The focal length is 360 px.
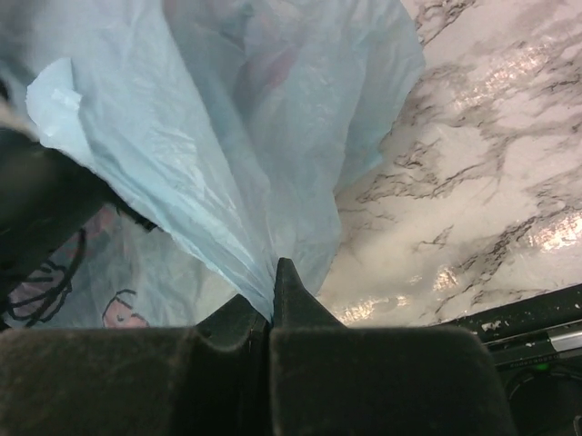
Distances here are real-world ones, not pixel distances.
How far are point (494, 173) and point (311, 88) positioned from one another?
13.9 cm

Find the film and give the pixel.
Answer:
(227,136)

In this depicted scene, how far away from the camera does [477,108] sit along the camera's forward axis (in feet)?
0.786

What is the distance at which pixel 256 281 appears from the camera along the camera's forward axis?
0.114 metres

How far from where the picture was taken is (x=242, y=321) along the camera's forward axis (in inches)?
3.36

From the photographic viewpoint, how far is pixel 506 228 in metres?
0.243

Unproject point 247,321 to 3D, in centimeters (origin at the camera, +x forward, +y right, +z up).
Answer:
(8.5, -1.1, -2.4)

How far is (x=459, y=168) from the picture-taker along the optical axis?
251 mm

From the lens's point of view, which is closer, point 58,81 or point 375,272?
point 58,81

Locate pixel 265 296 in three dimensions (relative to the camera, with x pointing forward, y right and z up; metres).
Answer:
(0.104, -0.008, -0.022)

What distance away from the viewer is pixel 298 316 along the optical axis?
0.088 m

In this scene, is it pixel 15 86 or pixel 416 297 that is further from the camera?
pixel 416 297

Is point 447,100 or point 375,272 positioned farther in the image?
point 375,272

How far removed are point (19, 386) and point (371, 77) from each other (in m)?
0.230

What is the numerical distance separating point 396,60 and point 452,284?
0.538 ft

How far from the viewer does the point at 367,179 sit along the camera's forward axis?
11.12 inches

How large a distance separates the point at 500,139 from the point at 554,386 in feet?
0.527

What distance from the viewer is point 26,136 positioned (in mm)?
157
